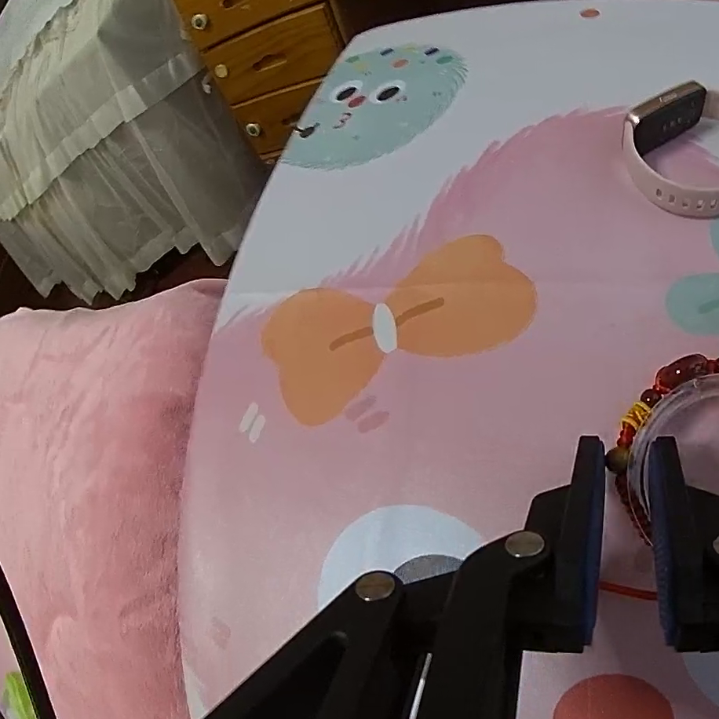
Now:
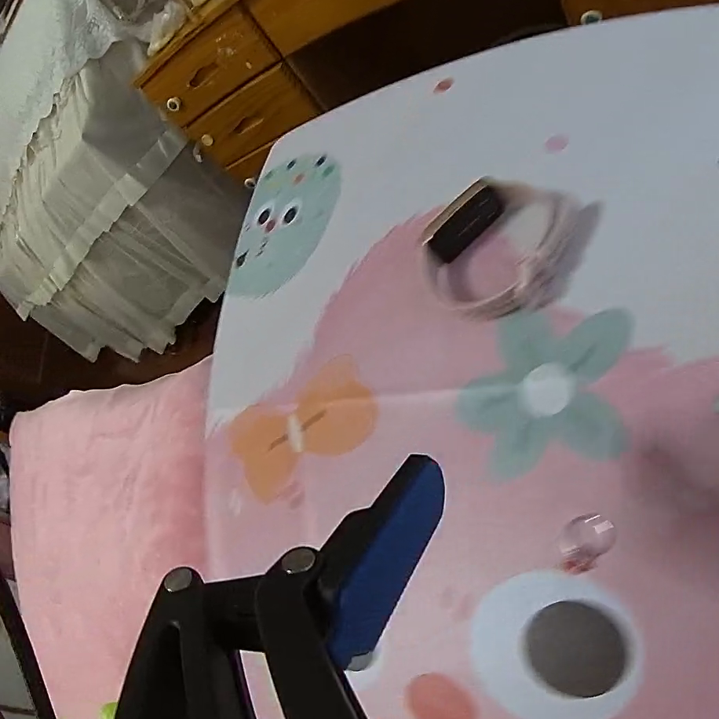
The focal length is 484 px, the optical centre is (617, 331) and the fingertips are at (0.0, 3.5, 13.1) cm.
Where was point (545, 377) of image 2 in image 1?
out of view
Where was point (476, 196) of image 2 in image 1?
[689, 94]
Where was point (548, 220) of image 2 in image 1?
out of view
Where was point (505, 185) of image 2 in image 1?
[716, 94]
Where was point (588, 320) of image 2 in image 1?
out of view
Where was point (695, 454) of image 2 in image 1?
out of view
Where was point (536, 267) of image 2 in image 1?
out of view
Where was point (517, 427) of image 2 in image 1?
out of view
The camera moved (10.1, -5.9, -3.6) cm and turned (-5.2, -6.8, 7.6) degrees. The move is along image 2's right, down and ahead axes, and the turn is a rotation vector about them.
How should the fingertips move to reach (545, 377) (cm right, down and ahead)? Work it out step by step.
In image 1: out of view, so can't triangulate
Depth by eye ~ 19.4 cm
Right of the camera = (x - centre x) * depth / focal length = (545 - 617) * 19.4 / 484 = -2.9 cm
Down from the camera = (y - centre y) * depth / focal length = (377 - 331) * 19.4 / 484 = 1.8 cm
From the fingertips = (right, down, depth) - fingertips = (-2.9, 1.8, 19.4) - (0.0, 3.5, 13.1) = (-2.9, -1.7, 6.3) cm
Between the fingers? no
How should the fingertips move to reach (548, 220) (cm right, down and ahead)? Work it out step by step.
In image 1: out of view, so can't triangulate
Depth by eye ~ 22.1 cm
Right of the camera = (x - centre x) * depth / focal length = (548 - 617) * 22.1 / 484 = -3.2 cm
Down from the camera = (y - centre y) * depth / focal length = (220 - 331) * 22.1 / 484 = -5.1 cm
From the fingertips = (right, down, depth) - fingertips = (-3.2, -5.1, 22.1) - (0.0, 3.5, 13.1) = (-3.2, -8.6, 9.0) cm
Between the fingers? no
